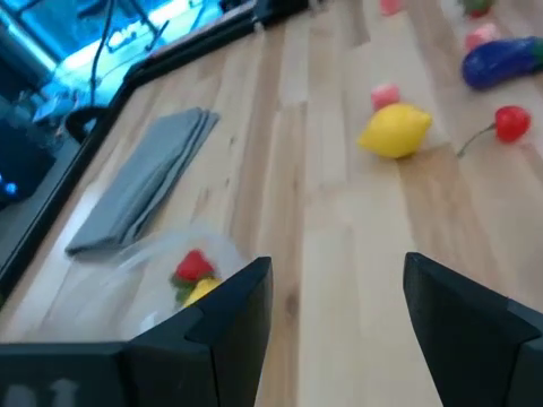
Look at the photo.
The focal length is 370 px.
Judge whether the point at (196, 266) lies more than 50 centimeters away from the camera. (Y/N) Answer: N
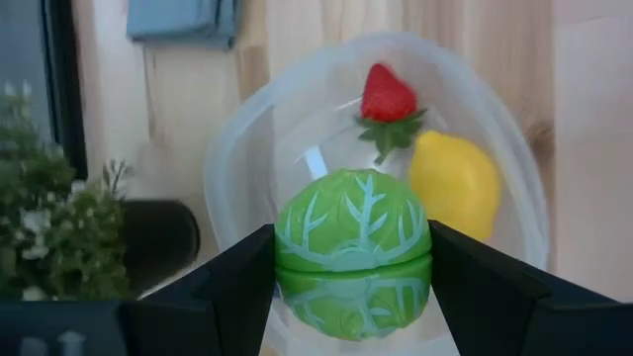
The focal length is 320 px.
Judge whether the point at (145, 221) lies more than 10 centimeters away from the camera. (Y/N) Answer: Y
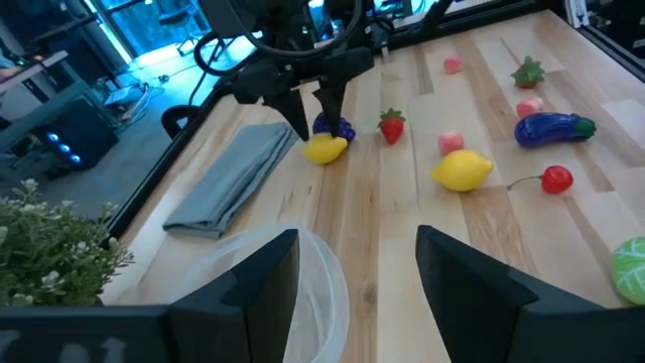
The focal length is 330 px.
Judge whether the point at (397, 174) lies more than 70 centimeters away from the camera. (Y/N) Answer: N
